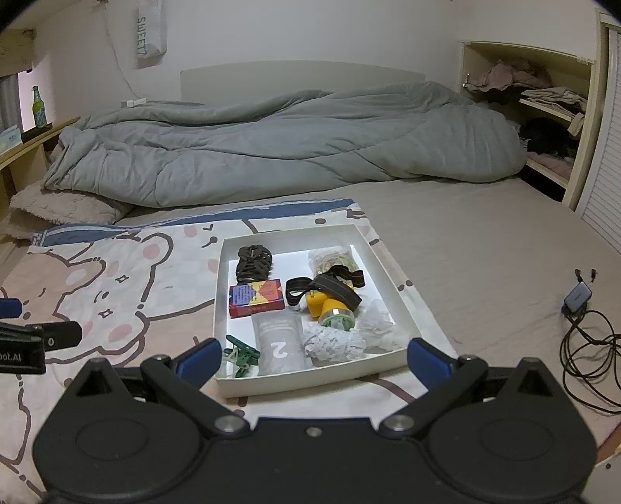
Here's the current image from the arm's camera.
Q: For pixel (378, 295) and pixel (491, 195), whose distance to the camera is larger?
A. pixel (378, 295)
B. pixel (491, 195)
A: B.
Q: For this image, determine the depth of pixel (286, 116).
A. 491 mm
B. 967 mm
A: B.
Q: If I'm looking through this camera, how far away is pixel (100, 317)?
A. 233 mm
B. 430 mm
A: B.
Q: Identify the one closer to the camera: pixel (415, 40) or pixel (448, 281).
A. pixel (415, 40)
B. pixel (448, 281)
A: B.
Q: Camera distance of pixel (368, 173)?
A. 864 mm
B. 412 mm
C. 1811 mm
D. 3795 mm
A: A.
